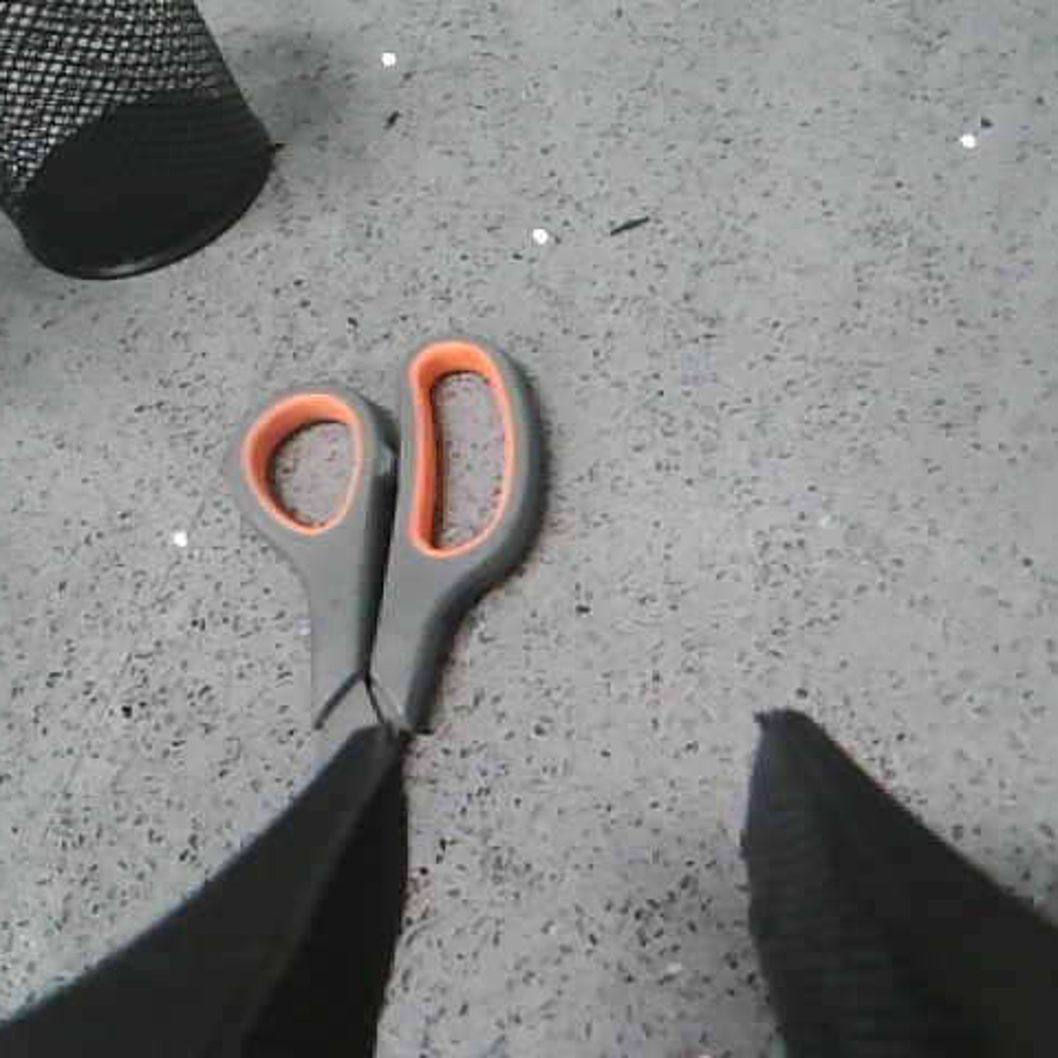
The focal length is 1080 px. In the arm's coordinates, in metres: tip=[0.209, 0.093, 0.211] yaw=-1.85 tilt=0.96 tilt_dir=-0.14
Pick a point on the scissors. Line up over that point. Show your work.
Scissors: at (391, 594)
Spot straight below the gripper: (700, 977)
Gap right in the picture ≈ -0.062 m
Gap up in the picture ≈ 0.082 m
Picture right, in the arm's axes = (cos(yaw), sin(yaw)) = (cos(-1.85), sin(-1.85)) = (-0.276, -0.961)
Picture up, in the arm's axes = (-sin(yaw), cos(yaw)) = (0.961, -0.276)
Move = gap right * picture right + gap up * picture up = -0.062 * (-0.276, -0.961) + 0.082 * (0.961, -0.276) = (0.096, 0.037) m
New position = tip + move = (0.209, 0.093) + (0.096, 0.037) = (0.305, 0.130) m
Distance to move = sqrt(0.096^2 + 0.037^2) = 0.103 m
Lined up to begin with (within 0.02 m)? 0.103 >= 0.02, so no
